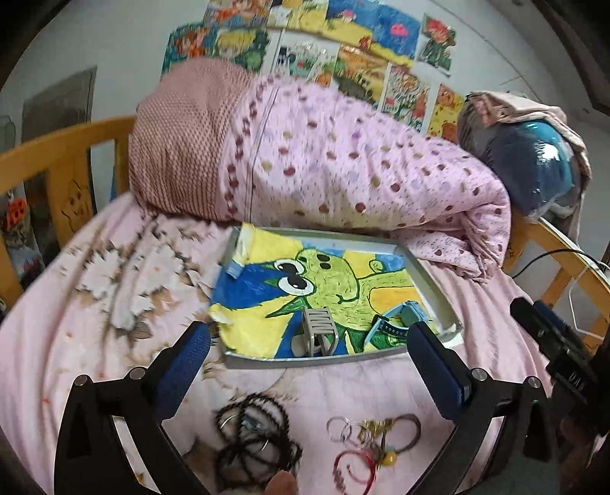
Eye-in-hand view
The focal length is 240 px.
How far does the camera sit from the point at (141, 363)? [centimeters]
The distance between the lens and the point at (141, 363) is 18.7 cm.
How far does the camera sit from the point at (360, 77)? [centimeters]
The distance between the lens and the point at (360, 77) is 85.1 cm.
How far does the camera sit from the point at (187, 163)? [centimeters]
The distance between the lens and the point at (187, 163) is 35.8 cm.
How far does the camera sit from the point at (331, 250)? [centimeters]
The distance between the lens and the point at (331, 250) is 45.0 cm.
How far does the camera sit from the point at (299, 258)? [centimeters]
The distance between the lens and the point at (299, 258) is 41.3 cm.
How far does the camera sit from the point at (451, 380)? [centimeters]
The distance between the lens and the point at (451, 380) is 6.2 cm.
